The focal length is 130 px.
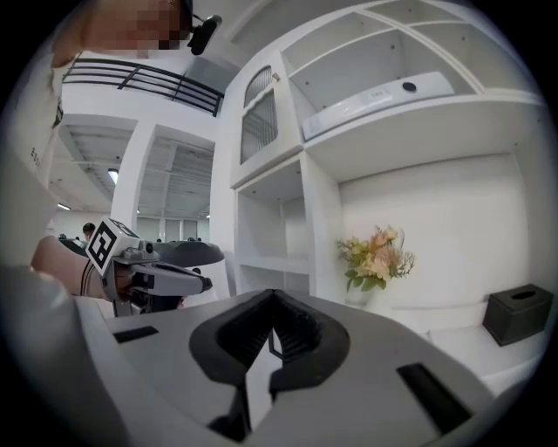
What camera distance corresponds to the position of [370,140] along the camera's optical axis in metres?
0.210

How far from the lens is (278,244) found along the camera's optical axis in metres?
0.563

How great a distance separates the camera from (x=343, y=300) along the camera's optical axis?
0.356 metres

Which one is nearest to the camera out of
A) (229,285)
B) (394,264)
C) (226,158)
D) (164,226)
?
(394,264)

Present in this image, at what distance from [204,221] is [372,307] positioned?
602.8cm

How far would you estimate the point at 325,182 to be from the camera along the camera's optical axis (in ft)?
1.078

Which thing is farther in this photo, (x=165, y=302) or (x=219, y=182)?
(x=219, y=182)

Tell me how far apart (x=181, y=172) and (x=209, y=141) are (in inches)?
52.68

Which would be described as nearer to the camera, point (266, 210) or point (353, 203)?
point (353, 203)

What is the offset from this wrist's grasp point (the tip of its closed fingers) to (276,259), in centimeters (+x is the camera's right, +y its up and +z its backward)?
(0.8, -4.6, -26.4)

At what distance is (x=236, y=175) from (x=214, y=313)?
43.5cm

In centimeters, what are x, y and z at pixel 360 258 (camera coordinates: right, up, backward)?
(21.1, -8.5, -29.2)

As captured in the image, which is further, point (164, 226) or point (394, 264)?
point (164, 226)

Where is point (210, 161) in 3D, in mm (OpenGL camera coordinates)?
(-1230, 1179, -2164)

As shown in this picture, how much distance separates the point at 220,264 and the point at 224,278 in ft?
0.321

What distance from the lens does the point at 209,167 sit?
231.0 cm

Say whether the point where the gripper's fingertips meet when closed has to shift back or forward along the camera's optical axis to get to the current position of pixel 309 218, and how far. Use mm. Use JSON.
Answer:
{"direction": "forward", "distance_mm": 143}

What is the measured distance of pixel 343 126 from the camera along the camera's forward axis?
19.9 centimetres

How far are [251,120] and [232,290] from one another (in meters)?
0.970

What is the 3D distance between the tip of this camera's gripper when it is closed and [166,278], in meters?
0.136

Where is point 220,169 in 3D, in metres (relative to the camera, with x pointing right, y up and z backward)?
(-0.567, 0.556, -1.206)

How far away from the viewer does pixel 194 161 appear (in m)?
2.066

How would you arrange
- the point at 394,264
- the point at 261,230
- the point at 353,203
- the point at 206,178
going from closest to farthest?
the point at 394,264 < the point at 353,203 < the point at 261,230 < the point at 206,178

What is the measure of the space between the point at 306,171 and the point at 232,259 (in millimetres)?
858

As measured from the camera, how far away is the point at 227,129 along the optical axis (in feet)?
3.874

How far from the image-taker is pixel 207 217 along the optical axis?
210.65 inches

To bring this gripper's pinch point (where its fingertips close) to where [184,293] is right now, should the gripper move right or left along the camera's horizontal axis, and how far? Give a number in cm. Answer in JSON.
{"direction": "left", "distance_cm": 11.5}
